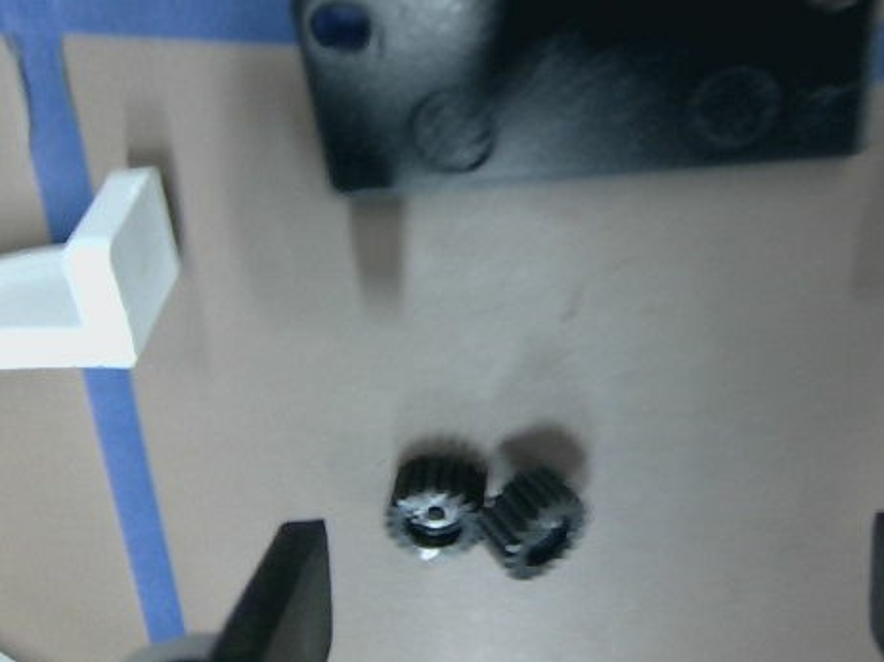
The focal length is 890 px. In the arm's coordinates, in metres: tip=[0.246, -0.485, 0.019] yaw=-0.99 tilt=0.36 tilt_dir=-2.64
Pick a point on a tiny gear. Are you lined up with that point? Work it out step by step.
Tiny gear: pixel (530, 521)
Going straight down, the gripper lands at: (588, 421)
Offset right in the image ≈ -0.013 m
Offset up in the image ≈ -0.016 m
Image right, in the arm's axes = (cos(yaw), sin(yaw)) = (cos(-0.99), sin(-0.99)) = (0.549, -0.836)
Image up, in the arm's axes = (-sin(yaw), cos(yaw)) = (0.836, 0.549)
Move = offset right × image right + offset up × image up = -0.013 × (0.549, -0.836) + (-0.016) × (0.836, 0.549) = (-0.021, 0.002) m
Target = tip + move = (0.246, -0.485) + (-0.021, 0.002) = (0.225, -0.483) m
Distance to move = √((-0.021)² + 0.002²) = 0.021 m
Lined up (within 0.02 m)? 0.021 ≥ 0.02, so no
